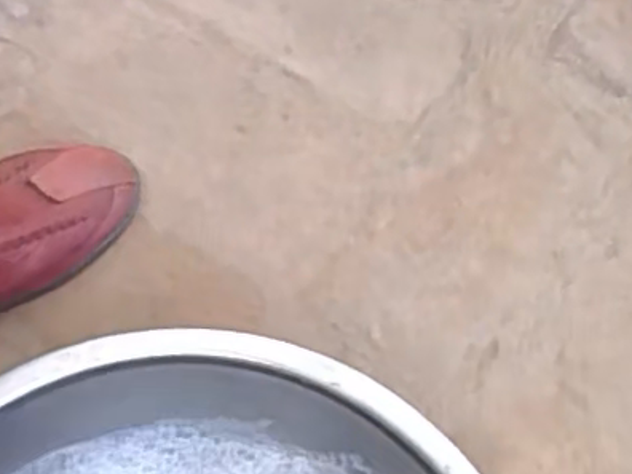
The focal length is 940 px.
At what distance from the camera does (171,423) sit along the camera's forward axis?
1.738 feet

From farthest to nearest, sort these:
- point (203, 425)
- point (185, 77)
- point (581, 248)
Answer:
point (185, 77)
point (581, 248)
point (203, 425)

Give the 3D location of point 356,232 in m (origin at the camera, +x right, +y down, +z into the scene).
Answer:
(0.026, -0.003, 0.604)

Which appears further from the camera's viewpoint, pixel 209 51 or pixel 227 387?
pixel 209 51

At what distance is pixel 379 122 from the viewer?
640mm

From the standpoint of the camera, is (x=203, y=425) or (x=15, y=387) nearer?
(x=15, y=387)

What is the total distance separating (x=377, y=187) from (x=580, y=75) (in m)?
0.168

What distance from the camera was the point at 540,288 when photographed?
0.585 metres

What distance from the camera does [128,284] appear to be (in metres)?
0.598

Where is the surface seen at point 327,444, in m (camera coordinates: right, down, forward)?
(0.006, 0.111, 0.508)

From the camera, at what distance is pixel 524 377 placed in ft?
1.862

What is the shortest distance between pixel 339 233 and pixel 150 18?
0.224 m

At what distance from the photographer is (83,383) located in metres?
0.475

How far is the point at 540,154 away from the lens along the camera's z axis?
626 mm

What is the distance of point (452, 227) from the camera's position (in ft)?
1.975

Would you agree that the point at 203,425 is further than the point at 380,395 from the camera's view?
Yes

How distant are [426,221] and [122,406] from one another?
0.742 feet

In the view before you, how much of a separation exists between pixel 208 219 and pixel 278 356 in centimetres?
17.2

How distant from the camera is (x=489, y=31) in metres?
0.672

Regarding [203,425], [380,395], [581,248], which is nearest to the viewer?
[380,395]

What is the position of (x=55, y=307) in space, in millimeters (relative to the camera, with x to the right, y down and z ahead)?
(-164, 44, 593)

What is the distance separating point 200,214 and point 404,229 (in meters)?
0.134

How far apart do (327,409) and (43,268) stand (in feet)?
0.670
